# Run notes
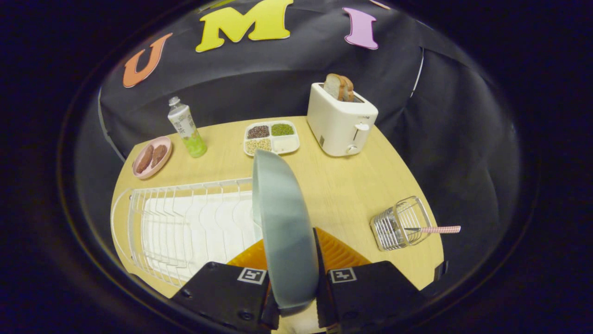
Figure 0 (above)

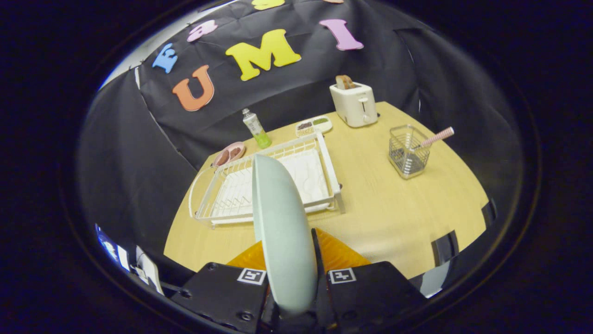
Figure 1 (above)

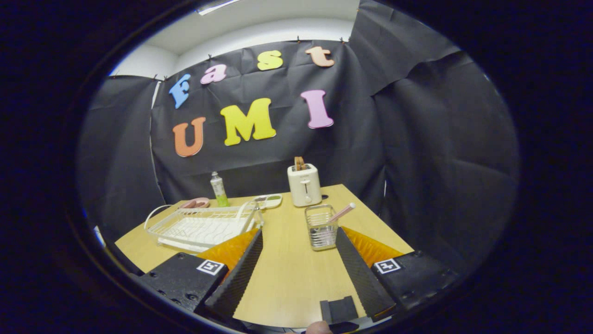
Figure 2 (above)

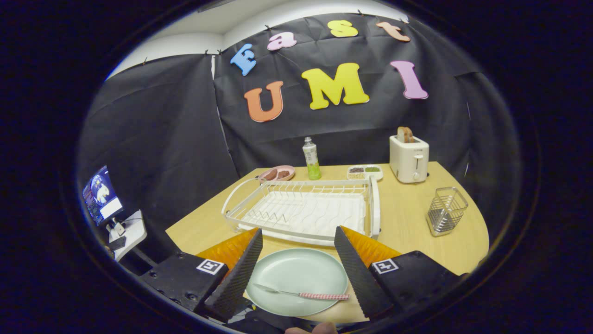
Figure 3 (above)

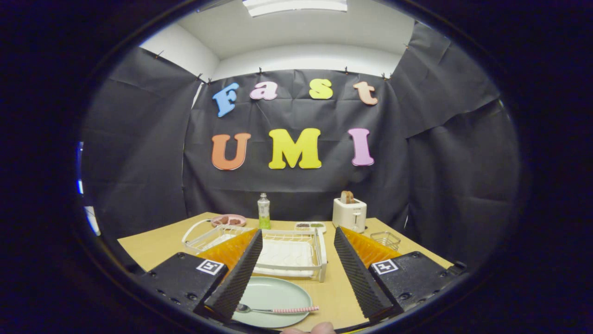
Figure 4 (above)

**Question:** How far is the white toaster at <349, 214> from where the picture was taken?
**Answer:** Its depth is about 61 centimetres.

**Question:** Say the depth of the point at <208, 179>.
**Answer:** I'd estimate 96 centimetres.

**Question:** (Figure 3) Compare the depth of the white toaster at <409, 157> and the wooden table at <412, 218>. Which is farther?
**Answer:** That's the white toaster.

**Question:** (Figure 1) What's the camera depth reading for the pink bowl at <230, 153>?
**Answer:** 71 centimetres.

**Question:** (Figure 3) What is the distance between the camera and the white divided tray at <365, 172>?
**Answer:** Estimated at 65 centimetres.

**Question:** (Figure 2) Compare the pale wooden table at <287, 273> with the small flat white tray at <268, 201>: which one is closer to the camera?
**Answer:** It's the pale wooden table.

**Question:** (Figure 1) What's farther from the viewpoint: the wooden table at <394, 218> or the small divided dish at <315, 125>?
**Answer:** The small divided dish sits farther back.

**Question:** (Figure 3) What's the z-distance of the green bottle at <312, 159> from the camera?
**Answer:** I'd estimate 68 centimetres.

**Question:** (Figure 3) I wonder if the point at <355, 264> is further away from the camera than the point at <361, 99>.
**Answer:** No

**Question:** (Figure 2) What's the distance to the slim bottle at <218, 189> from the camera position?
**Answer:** 66 centimetres.

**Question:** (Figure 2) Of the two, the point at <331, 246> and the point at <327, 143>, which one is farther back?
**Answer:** The point at <327, 143> is deeper.

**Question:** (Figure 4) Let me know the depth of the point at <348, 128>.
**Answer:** Somewhere near 97 centimetres.

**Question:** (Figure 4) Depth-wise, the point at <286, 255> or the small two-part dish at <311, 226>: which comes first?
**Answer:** Looks like the point at <286, 255>.

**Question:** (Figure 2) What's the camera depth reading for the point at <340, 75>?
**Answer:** Around 76 centimetres.

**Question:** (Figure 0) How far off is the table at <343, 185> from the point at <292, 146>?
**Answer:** I get 19 centimetres.

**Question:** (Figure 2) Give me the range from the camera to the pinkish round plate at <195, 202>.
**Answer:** Around 74 centimetres.

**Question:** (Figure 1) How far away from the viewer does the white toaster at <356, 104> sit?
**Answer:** Looks like 44 centimetres.

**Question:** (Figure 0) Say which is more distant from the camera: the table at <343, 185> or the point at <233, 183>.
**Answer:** The table at <343, 185> sits farther back.

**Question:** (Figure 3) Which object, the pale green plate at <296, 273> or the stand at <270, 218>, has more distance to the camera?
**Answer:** The stand is further away.

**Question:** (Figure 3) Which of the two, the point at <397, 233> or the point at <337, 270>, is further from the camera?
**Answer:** I'd go with the point at <397, 233>.

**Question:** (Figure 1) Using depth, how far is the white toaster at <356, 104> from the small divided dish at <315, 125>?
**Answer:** About 24 centimetres apart.

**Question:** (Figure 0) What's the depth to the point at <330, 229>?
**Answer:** The camera is 29 centimetres from the point at <330, 229>.

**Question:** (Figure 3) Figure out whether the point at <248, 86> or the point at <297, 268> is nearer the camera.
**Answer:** It's the point at <297, 268>.

